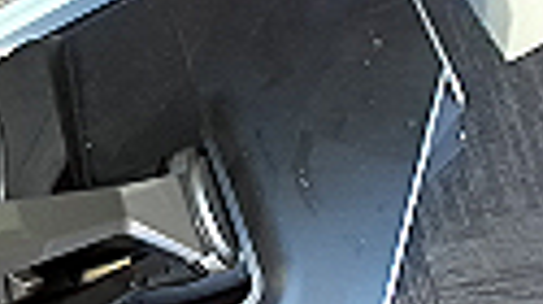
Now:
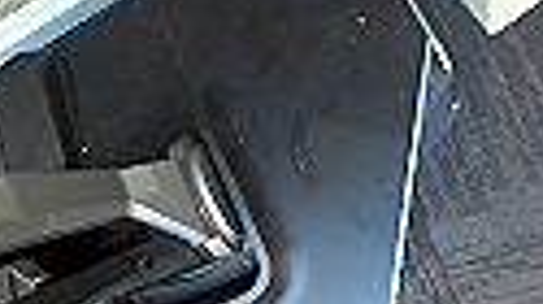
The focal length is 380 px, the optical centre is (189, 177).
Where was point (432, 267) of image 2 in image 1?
[423, 287]
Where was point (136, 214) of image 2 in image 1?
[132, 232]
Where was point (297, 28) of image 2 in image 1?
[311, 44]
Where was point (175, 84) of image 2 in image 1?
[183, 88]
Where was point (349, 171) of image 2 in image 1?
[350, 196]
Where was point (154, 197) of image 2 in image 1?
[151, 215]
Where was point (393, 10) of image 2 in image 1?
[411, 36]
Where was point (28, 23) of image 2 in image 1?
[40, 6]
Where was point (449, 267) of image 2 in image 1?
[441, 288]
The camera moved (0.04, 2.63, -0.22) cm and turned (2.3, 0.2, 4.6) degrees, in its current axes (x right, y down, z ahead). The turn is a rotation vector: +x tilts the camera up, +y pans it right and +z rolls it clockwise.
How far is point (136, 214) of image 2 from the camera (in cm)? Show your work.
In image 1: (132, 232)
Lens distortion: small
With the camera's turn undone = (132, 232) rotated by (-2.3, -0.2, -4.6) degrees = (135, 252)
Parallax in y = 252 - 214 = 38 px
Pixels from centre = 252 - 177 = 75 px
Depth = (focal length * move down - pixels from centre * move ahead) / parallax = (380 * 2.63 - 75 * (-0.22)) / 38 = (999.4 - (-16.5)) / 38 = 1015.9 / 38 = 26.7 cm
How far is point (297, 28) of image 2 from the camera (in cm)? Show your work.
In image 1: (311, 44)
Lens distortion: small
With the camera's turn undone = (311, 44) rotated by (-2.3, -0.2, -4.6) degrees = (298, 52)
Parallax in y = 52 - 28 = 24 px
Pixels from centre = 52 - 177 = -125 px
Depth = (focal length * move down - pixels from centre * move ahead) / parallax = (380 * 2.63 - (-125) * (-0.22)) / 24 = (999.4 - 27.5) / 24 = 971.9 / 24 = 40.5 cm
